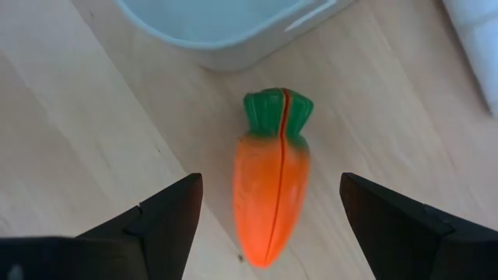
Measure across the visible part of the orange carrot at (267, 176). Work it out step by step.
Real size ≈ 3.5 cm
Opposite edges: (234, 174), (307, 180)
Size in pixels = √((307 − 234)² + (180 − 174)²) = 73 px
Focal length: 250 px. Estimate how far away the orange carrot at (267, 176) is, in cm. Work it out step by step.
Depth = focal length × real size ÷ size in pixels = 250 × 3.5 ÷ 73 = 12.0 cm
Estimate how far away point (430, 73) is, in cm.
14.7
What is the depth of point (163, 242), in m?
0.070
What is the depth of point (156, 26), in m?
0.139
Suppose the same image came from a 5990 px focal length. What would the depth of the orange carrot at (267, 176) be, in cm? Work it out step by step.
Depth = focal length × real size ÷ size in pixels = 5990 × 3.5 ÷ 73 = 287.2 cm
